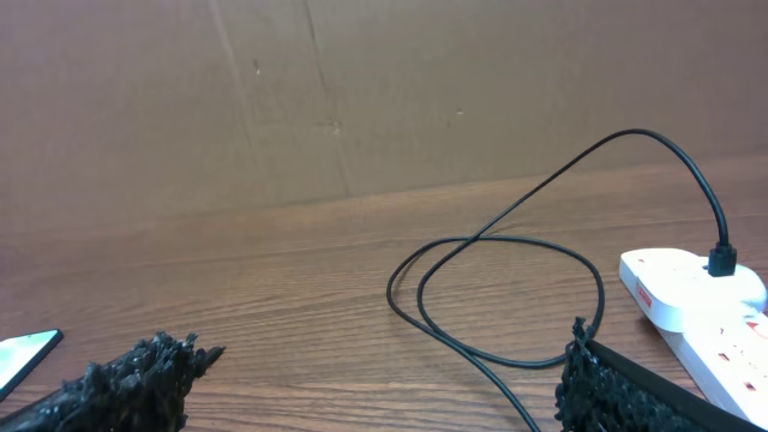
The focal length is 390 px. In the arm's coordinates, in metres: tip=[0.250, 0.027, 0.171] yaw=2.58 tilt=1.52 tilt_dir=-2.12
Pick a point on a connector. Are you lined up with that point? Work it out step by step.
Connector: pixel (721, 268)
Where the gripper would land, going straight down: below the image
Offset right in the image ≈ 0.214 m
Offset up in the image ≈ 0.150 m
Image right, in the arm's axes = (cos(yaw), sin(yaw)) = (cos(2.58), sin(2.58)) = (-0.846, 0.533)
Image up, in the arm's axes = (-sin(yaw), cos(yaw)) = (-0.533, -0.846)
Move = offset right * image right + offset up * image up = 0.214 * (-0.846, 0.533) + 0.150 * (-0.533, -0.846) = (-0.261, -0.013) m
Target = tip + move = (0.250, 0.027) + (-0.261, -0.013) = (-0.011, 0.014) m
Length of the move = sqrt((-0.261)^2 + (-0.013)^2) = 0.261 m
Lined up (within 0.02 m)? 0.261 >= 0.02, so no
